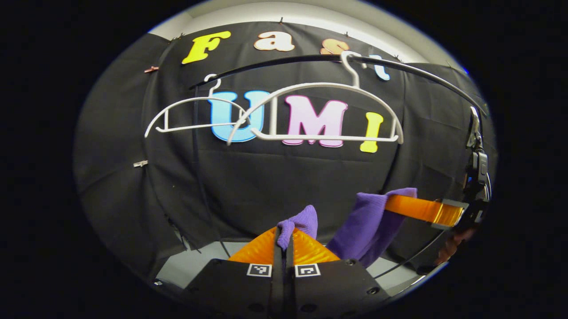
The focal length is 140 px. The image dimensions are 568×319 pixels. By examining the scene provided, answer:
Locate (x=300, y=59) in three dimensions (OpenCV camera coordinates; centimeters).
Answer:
(3.3, -22.3, 20.4)

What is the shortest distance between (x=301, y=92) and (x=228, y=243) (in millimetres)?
1260

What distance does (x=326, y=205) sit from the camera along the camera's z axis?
0.872 m

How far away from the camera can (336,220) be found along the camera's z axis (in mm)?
929

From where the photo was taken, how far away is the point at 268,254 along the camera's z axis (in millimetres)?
78

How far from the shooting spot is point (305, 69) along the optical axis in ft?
2.033

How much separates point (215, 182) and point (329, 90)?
0.866 m

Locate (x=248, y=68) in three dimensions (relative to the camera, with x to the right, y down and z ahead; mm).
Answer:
(-82, -246, 258)

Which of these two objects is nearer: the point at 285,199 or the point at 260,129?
the point at 260,129

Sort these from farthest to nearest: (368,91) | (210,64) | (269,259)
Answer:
1. (368,91)
2. (210,64)
3. (269,259)

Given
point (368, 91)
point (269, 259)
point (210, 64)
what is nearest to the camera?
point (269, 259)

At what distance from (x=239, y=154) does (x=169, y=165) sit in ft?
1.673

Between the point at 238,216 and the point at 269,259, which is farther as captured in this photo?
the point at 238,216

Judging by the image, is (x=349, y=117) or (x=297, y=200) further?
(x=297, y=200)

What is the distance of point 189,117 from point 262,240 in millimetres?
808

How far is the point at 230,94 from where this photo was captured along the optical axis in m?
0.611

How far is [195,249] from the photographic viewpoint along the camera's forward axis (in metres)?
0.742

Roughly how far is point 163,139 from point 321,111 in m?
0.942

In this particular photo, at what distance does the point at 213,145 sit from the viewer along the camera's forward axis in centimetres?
68.2

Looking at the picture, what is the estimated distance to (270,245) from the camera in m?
0.092

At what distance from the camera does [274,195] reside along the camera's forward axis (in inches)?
31.52

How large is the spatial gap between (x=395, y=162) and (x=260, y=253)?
1.149 metres

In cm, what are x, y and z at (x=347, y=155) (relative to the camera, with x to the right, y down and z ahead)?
(38.5, -3.6, 78.5)
